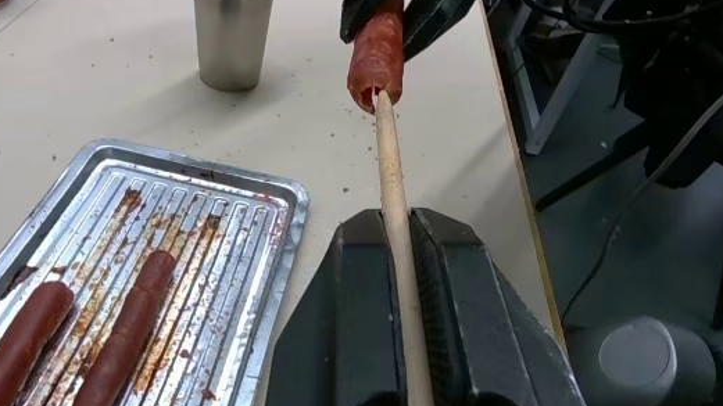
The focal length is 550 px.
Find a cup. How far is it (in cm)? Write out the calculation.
Position in the image: (233, 15)
Opposite edges: (196, 23), (268, 23)
Size in pixels = 268 − 196 = 72 px
Physical size ≈ 5.4 cm
Depth = focal length × physical size / size in pixels = 550 × 5.4 / 72 = 41.2 cm
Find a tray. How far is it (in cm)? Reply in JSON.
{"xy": [128, 200], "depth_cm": 33.0}
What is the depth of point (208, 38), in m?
0.41
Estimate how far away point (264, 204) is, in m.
0.35
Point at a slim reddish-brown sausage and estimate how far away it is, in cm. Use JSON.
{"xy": [372, 78], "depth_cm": 15.0}
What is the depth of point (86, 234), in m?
0.31
